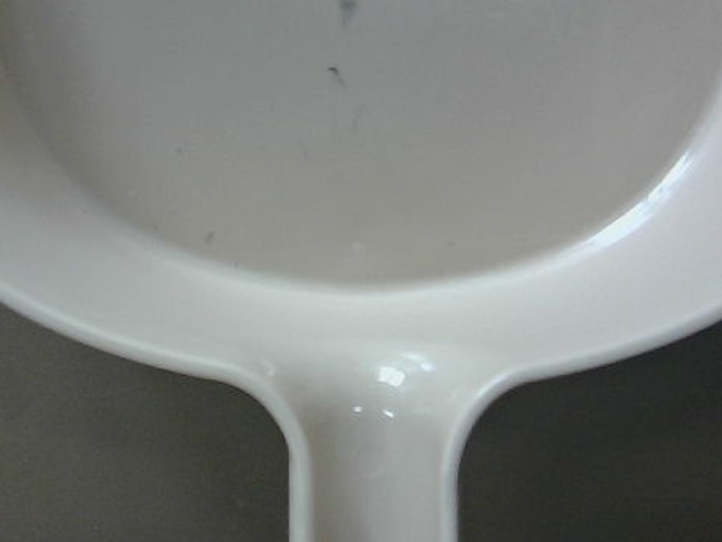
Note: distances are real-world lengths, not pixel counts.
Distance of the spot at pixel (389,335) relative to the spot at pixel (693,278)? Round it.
The 3D distance between the spot at pixel (693,278) and the spot at pixel (389,335) comes to 3 inches.

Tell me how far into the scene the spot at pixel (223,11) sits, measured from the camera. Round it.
The z-distance from the camera to the spot at pixel (223,11) is 7 inches.

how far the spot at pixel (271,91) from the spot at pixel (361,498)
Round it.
Taking depth into account, the spot at pixel (271,91) and the spot at pixel (361,498) are 4 inches apart.

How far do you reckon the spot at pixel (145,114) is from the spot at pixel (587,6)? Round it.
The distance separating the spot at pixel (145,114) and the spot at pixel (587,6) is roughly 5 inches.

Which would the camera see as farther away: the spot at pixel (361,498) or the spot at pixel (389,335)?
Of the spot at pixel (361,498) and the spot at pixel (389,335), the more remote from the camera is the spot at pixel (389,335).

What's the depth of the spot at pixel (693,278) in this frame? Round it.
The camera sees the spot at pixel (693,278) at a depth of 7 inches.

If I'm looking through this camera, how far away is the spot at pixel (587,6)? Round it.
The camera sees the spot at pixel (587,6) at a depth of 7 inches.

